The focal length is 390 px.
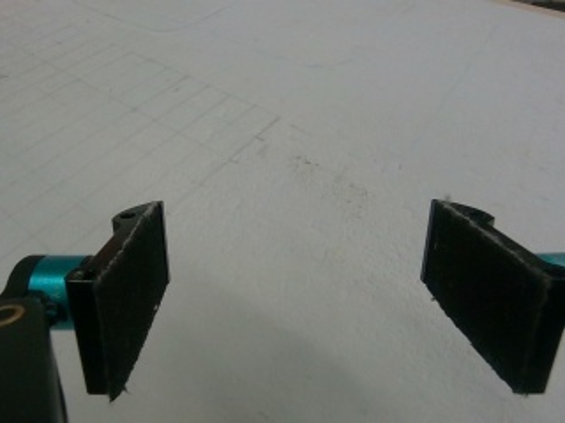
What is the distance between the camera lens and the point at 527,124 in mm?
242

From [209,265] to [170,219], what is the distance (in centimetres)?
3.3

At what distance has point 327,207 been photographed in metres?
0.190

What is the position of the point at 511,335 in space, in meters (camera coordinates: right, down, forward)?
(0.043, 0.023, 0.075)

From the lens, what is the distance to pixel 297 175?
0.203 m

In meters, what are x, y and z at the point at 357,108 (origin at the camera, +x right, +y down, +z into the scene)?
(0.047, -0.065, 0.245)

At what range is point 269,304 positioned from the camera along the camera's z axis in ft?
0.507

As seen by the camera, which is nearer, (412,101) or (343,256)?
(343,256)

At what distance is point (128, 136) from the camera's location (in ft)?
0.715

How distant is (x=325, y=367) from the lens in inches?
5.50

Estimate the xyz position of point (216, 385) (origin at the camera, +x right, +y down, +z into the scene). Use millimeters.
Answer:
(-23, 61, 133)

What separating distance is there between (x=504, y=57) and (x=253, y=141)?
21.0cm

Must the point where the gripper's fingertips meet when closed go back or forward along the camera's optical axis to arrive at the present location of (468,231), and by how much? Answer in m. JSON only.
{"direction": "back", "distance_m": 0.026}

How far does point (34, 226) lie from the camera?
0.173 meters

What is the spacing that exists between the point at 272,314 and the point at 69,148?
151 millimetres

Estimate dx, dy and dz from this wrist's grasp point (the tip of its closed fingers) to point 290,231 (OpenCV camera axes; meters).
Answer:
(0.003, 0.003, 0.066)

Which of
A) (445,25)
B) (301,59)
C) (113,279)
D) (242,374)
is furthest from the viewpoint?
(445,25)

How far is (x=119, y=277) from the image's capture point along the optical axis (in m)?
0.076

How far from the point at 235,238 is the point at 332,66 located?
0.545 ft

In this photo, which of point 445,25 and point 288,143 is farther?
point 445,25

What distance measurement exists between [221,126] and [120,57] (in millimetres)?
116

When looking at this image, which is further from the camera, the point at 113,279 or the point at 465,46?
the point at 465,46

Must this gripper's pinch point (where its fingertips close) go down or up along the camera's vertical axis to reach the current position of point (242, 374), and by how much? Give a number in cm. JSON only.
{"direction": "down", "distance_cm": 5.2}

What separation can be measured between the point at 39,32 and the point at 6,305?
324 mm

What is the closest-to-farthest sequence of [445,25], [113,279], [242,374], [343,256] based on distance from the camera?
[113,279] → [242,374] → [343,256] → [445,25]

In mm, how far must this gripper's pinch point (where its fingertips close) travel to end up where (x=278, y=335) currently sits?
53

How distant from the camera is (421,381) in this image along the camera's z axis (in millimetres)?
139
